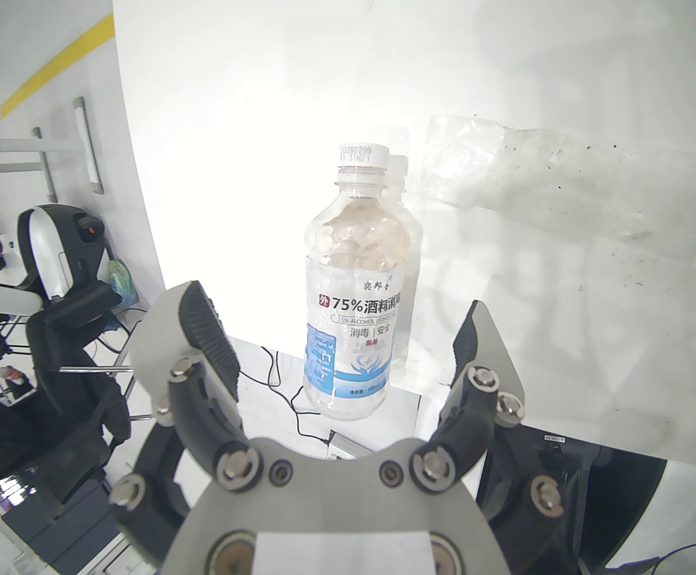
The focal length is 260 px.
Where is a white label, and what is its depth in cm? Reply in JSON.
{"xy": [351, 306], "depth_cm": 15.2}
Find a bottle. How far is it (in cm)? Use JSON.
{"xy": [356, 242], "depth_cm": 14.8}
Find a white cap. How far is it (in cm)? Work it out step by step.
Position in the image: (361, 154)
Edges: (339, 154), (389, 156)
Size in the image = √((389 − 339)² + (156 − 154)²) = 50 px
Actual size ≈ 2.8 cm
Distance from the camera = focal length × actual size ÷ size in the image = 260 × 2.8 ÷ 50 = 14.6 cm
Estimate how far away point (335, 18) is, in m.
0.156
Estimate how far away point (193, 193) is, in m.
0.258
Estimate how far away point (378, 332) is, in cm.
16.1
